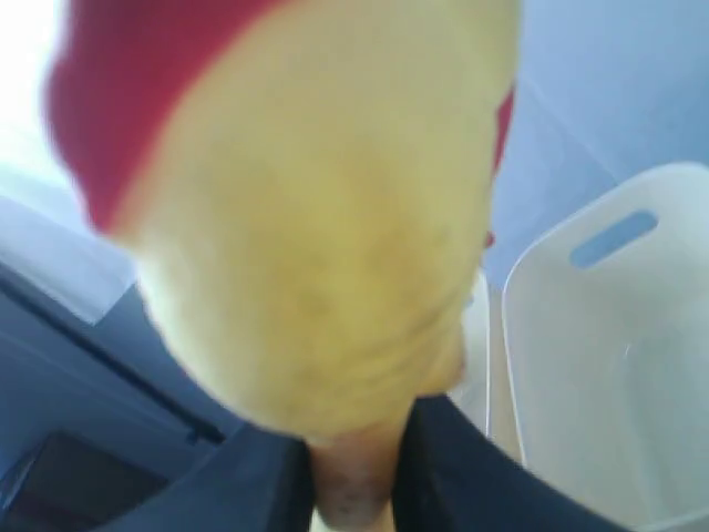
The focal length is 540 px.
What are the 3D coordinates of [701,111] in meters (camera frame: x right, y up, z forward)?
(0.365, 0.138, 0.576)

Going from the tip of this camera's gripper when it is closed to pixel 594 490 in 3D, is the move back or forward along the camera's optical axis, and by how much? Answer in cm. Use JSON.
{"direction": "forward", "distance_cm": 26.8}

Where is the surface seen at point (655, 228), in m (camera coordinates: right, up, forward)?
(0.250, 0.012, 0.456)

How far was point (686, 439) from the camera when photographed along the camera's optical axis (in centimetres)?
42.4

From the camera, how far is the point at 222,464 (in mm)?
74

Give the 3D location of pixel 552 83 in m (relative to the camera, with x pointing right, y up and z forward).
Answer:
(0.214, 0.171, 0.591)

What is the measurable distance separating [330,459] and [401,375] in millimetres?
20

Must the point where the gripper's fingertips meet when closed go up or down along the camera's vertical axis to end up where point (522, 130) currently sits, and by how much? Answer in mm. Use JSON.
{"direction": "up", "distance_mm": 162}

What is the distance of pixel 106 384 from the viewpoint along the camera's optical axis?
60.92 inches

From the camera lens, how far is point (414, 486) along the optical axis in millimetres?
78

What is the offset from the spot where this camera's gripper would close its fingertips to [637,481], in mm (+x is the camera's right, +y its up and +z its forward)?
(219, -151, 303)

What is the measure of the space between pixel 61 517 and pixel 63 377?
1.349 ft

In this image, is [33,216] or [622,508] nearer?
[622,508]

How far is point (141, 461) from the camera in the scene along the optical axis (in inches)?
70.66

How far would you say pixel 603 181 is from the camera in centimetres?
65.8

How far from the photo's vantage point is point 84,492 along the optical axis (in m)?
1.658

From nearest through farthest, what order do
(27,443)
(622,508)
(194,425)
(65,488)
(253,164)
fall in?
1. (253,164)
2. (622,508)
3. (194,425)
4. (65,488)
5. (27,443)

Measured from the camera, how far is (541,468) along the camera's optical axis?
36.2 centimetres

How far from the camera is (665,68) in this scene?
0.556 m

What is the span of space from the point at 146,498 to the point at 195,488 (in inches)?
76.87

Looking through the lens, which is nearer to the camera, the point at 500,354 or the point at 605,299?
the point at 500,354

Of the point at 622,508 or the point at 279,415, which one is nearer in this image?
the point at 279,415

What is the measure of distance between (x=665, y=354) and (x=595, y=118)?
26.6cm

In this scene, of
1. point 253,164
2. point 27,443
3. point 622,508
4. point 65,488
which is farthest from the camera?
point 27,443

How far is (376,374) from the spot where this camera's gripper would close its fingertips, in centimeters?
5.3

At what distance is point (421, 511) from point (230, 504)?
0.082ft

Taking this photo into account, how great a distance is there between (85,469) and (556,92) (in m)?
1.746
